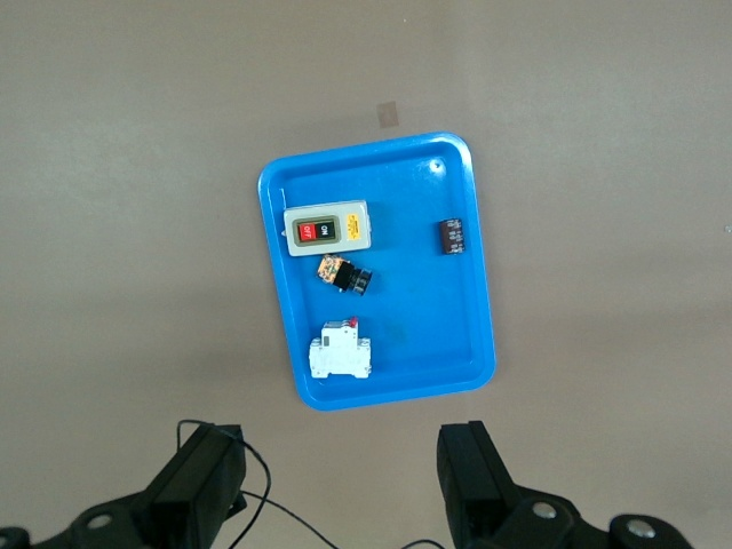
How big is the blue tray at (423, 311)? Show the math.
Real span ≈ 33.0 cm
Edge pixels: (360, 145), (398, 400)
Apparent span = √((398 - 360)² + (400 - 145)²) = 258 px
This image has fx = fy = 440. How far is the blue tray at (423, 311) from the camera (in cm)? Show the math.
Distance = focal length × real span / apparent span = 440 × 33.0 / 258 = 56.3 cm
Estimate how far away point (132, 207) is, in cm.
57.5
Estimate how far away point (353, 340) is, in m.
0.567
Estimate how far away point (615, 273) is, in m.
0.580
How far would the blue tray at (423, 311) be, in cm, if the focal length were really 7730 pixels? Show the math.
Distance = focal length × real span / apparent span = 7730 × 33.0 / 258 = 988.7 cm
